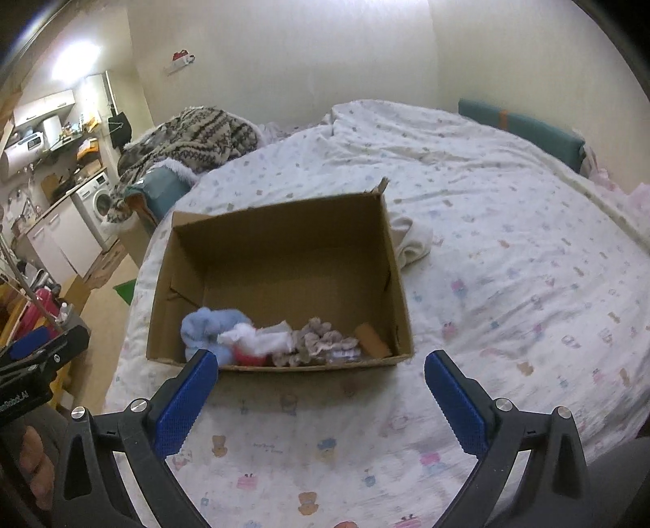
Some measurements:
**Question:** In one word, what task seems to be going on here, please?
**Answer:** Tidying

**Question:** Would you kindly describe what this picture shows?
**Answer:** A two-jawed gripper with blue pads is held over a bed with a patterned white cover, facing an open cardboard box with a few soft items in it, with a kitchen area in the background on the left.

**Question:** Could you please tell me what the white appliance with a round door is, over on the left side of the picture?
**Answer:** It is a front-loading washing machine.

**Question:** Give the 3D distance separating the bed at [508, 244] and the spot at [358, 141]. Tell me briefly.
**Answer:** Looks like 0.758m.

